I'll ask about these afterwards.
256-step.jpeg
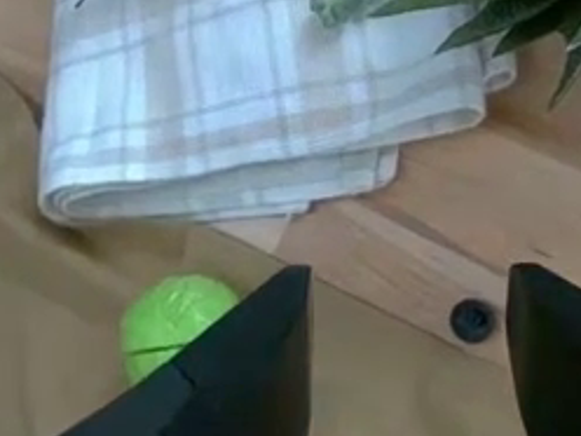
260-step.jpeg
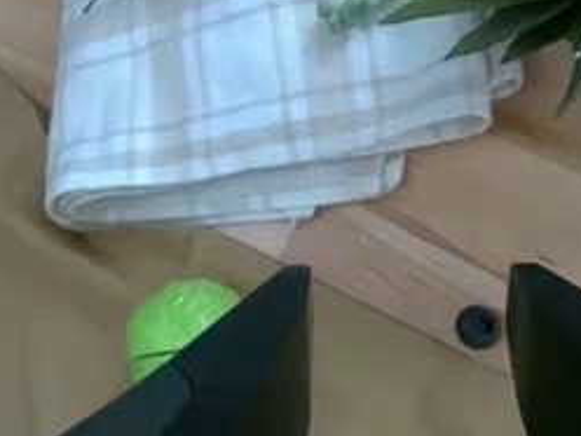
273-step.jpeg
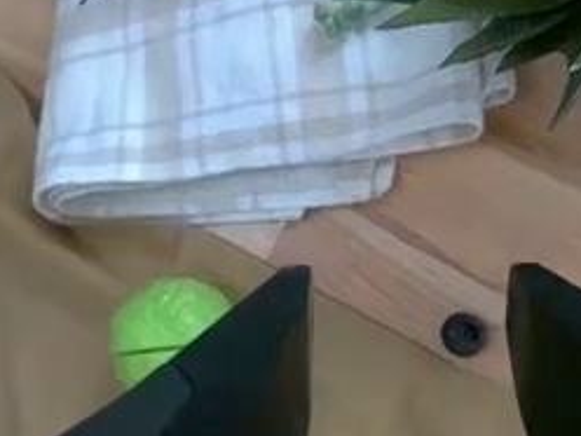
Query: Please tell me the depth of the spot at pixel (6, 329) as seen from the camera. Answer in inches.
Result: 14.2 inches
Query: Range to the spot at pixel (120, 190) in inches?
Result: 12.8 inches
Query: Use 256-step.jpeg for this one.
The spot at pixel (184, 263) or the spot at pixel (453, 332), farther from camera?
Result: the spot at pixel (184, 263)
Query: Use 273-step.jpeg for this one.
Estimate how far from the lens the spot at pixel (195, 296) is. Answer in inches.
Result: 11.5 inches
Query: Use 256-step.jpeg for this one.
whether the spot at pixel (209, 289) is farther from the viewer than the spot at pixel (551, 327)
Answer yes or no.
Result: yes
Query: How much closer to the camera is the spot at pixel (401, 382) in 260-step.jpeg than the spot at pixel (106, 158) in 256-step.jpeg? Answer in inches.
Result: 1.7 inches
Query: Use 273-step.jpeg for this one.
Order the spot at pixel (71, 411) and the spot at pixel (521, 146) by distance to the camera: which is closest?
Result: the spot at pixel (521, 146)
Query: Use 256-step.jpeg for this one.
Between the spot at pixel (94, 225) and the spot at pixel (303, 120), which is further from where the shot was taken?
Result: the spot at pixel (94, 225)
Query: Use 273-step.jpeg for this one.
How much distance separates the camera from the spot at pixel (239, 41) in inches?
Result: 12.2 inches
